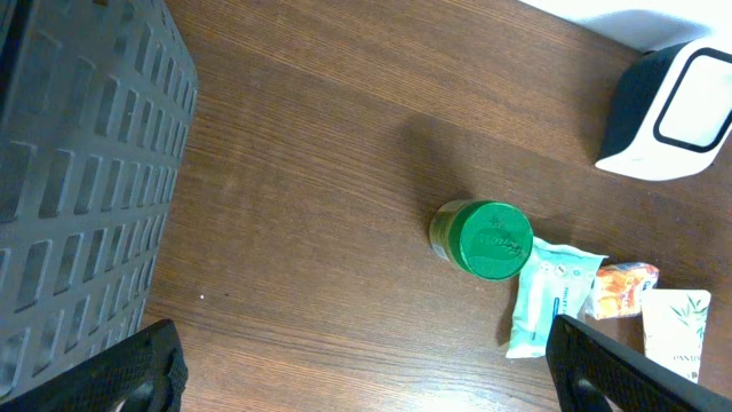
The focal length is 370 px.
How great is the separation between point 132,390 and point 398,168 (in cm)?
32.4

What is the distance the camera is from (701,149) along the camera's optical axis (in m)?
0.35

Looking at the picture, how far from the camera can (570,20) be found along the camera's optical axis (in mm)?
404

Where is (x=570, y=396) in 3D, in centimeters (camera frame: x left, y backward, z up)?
(-4.6, -8.4, -4.3)

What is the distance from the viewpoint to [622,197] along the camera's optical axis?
1.380 ft

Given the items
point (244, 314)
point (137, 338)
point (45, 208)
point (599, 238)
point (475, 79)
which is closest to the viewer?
point (137, 338)

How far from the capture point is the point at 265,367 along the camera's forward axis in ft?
1.20

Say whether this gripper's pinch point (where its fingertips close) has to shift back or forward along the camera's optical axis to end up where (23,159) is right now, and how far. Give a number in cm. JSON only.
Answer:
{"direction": "forward", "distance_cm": 2.8}

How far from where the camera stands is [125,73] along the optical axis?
7.20 inches

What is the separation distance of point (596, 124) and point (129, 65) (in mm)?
441

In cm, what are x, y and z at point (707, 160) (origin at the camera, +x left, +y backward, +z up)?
(-33.3, -35.9, 4.5)

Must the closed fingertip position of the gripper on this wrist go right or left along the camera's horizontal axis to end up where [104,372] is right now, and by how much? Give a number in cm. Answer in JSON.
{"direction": "left", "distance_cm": 4.9}

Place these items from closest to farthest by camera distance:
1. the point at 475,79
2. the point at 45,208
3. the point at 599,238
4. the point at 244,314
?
the point at 45,208 < the point at 244,314 < the point at 475,79 < the point at 599,238

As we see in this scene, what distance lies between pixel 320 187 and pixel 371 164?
0.183 ft

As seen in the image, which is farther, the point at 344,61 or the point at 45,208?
the point at 344,61

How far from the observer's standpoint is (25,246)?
136 mm

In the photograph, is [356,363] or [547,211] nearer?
[356,363]

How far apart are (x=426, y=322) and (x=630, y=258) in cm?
25.2

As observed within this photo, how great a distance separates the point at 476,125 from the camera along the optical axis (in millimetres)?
393

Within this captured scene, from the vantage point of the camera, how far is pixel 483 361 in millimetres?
400

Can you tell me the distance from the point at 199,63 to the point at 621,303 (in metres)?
0.49

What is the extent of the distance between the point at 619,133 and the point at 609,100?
5.4 cm

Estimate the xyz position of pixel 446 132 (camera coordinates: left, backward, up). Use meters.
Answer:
(-0.083, -0.388, 0.078)

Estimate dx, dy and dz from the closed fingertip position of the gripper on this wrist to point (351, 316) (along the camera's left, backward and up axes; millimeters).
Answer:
(15, -282, -78)

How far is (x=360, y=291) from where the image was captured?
0.38 meters

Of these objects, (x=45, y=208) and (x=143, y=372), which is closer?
(x=143, y=372)

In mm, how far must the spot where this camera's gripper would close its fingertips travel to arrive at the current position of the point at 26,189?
130
